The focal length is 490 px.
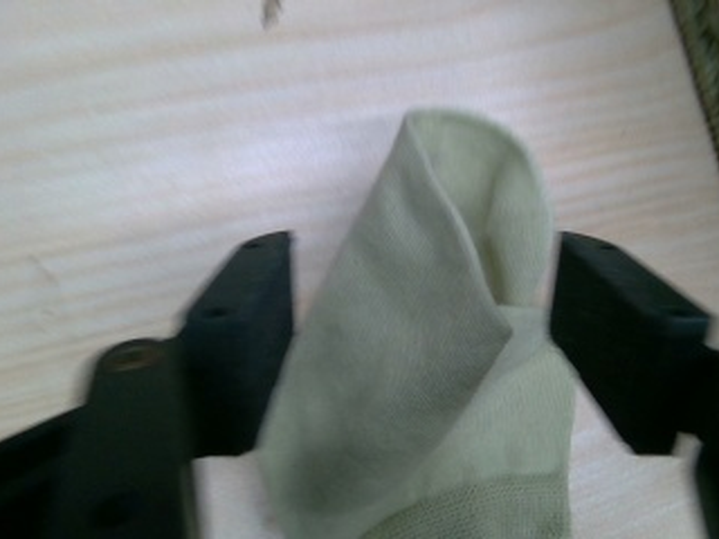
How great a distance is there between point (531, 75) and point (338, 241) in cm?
8.4

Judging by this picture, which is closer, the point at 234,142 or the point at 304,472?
the point at 304,472

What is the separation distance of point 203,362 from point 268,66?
109 mm

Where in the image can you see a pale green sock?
[423, 371]

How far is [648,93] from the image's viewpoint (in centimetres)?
15.8

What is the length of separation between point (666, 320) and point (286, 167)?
0.365ft

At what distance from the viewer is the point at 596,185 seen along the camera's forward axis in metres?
0.15

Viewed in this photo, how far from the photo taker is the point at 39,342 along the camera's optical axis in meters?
0.14

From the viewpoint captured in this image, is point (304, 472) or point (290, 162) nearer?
point (304, 472)

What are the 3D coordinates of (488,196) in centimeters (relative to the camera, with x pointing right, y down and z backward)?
(3.5, -1.9, -12.8)

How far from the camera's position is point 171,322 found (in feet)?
0.47

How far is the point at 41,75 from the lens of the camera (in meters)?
0.15

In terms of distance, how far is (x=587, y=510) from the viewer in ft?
0.47

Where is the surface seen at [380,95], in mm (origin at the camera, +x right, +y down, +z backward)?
(7, -55, -153)

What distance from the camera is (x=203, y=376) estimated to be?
75 millimetres

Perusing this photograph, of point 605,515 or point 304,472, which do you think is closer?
point 304,472

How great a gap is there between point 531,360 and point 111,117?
0.14m

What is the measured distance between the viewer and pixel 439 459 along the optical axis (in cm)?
12.8
